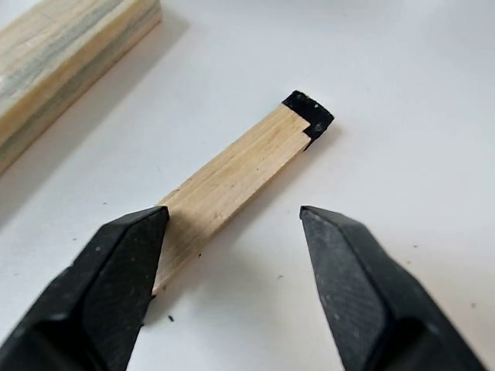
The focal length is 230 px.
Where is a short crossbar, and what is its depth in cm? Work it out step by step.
Location: (232, 175)
Edge pixels: (203, 166), (243, 206)
Size in pixels = √((243 - 203)² + (206 - 166)²) = 57 px
Physical size ≈ 2.7 cm
Distance = focal length · physical size / size in pixels = 230 · 2.7 / 57 = 10.9 cm
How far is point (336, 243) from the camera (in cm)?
7.0
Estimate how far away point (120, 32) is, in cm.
13.5
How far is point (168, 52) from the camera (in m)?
0.146
